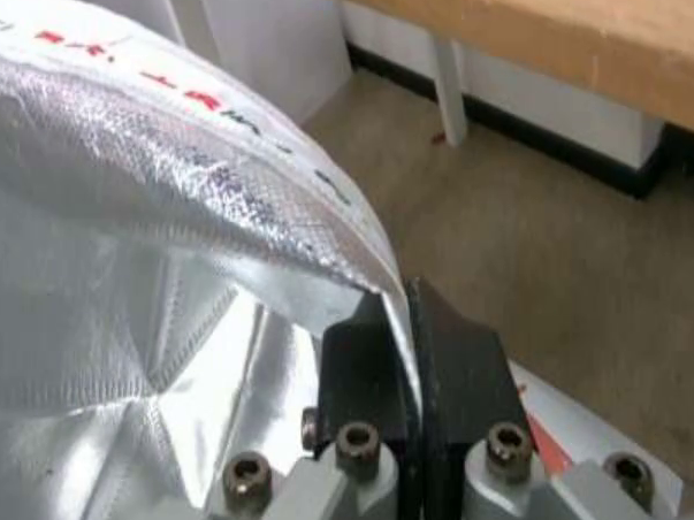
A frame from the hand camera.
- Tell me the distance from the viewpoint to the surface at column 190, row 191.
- Roughly 12.4 cm
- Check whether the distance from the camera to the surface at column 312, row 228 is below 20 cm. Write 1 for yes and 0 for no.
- 1
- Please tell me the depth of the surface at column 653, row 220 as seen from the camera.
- Roughly 106.7 cm
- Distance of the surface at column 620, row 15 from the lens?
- Roughly 18.9 cm
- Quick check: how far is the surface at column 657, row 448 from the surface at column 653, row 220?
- Roughly 37.8 cm
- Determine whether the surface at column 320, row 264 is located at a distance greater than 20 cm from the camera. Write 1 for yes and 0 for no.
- 0
